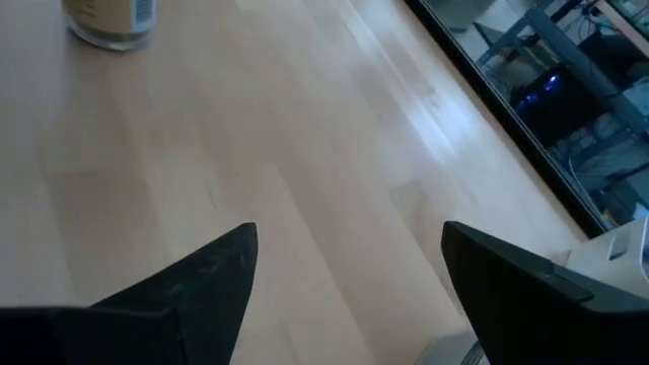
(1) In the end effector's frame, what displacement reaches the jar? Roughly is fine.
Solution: 160 millimetres left, 80 millimetres up, 162 millimetres forward
